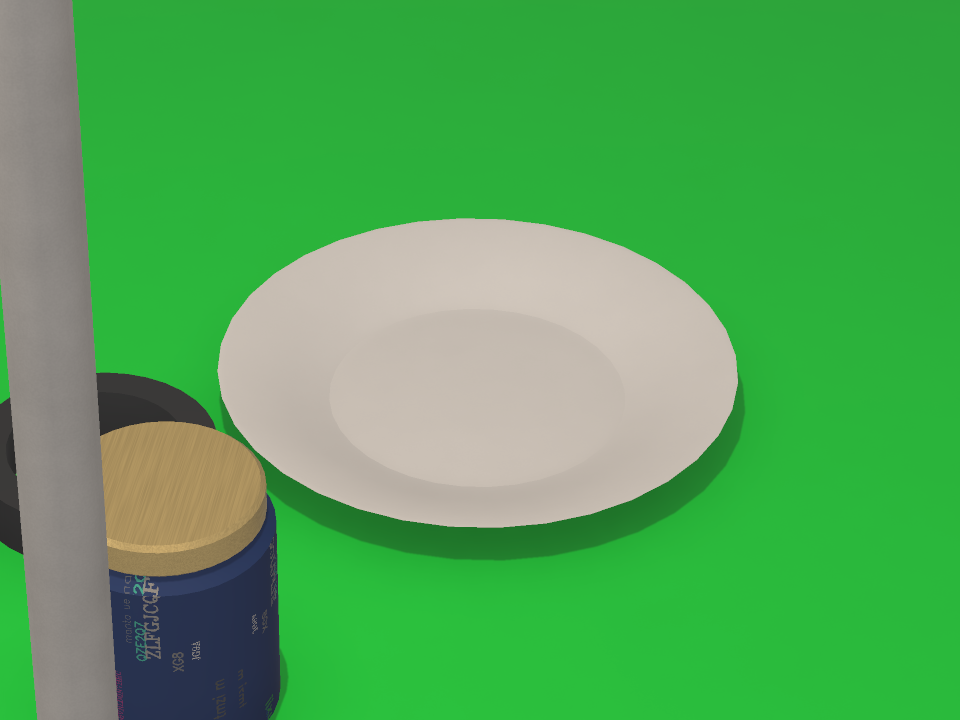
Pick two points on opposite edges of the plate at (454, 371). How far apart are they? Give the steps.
Actual size ~ 22.9 cm
Opposite edges: (218, 366), (737, 379)
Size in the image = sqrt((737 - 218)**2 + (379 - 366)**2) = 519 px
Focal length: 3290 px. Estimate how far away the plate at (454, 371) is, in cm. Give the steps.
Distance from the camera = focal length * actual size / size in the image = 3290 * 22.9 / 519 = 145.2 cm
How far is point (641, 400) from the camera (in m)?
1.464
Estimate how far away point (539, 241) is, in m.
1.542
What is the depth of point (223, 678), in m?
1.254
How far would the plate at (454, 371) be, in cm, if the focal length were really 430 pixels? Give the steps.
Distance from the camera = focal length * actual size / size in the image = 430 * 22.9 / 519 = 19.0 cm
